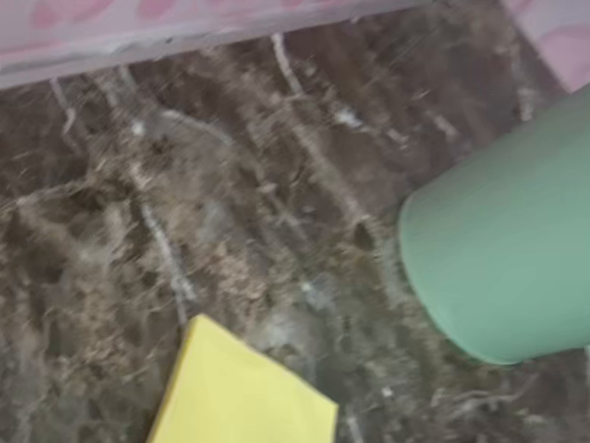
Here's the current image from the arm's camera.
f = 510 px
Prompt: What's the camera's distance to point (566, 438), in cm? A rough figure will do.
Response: Somewhere near 35 cm.

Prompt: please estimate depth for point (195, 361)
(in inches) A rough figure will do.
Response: It's about 8 in away.

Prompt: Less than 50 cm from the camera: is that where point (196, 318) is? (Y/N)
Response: Y

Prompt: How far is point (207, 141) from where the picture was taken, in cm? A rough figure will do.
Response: Looks like 27 cm.

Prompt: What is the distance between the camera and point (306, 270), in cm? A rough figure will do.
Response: Point (306, 270) sits about 28 cm away.

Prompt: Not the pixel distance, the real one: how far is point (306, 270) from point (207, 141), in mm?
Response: Looks like 80 mm.

